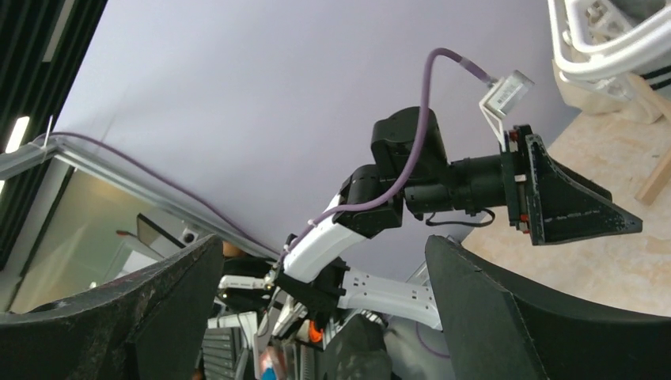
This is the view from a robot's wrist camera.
Query: Which of the surface at x=564, y=226 and the surface at x=225, y=163 is the camera farther from?
Result: the surface at x=225, y=163
Query: Let me know how far beyond the surface at x=384, y=226 the surface at x=506, y=40 sits along the viewing direction. Round it. Spell it out.
Result: twelve inches
Query: Say how far the surface at x=230, y=334 is from the surface at x=225, y=163. Round it. Spell it out.
Result: sixteen inches
Query: Is it the surface at x=230, y=334 or the surface at x=115, y=207 that's farther from the camera?
Result: the surface at x=115, y=207
Query: In this photo, does the surface at x=166, y=146 lie less than 50 inches from the point the shot was taken from? Write 1 for yes and 0 for no.
Result: 1
Query: How far off is the surface at x=384, y=226 from the surface at x=115, y=207? Round it. Spell it out.
Result: one hundred fifteen inches
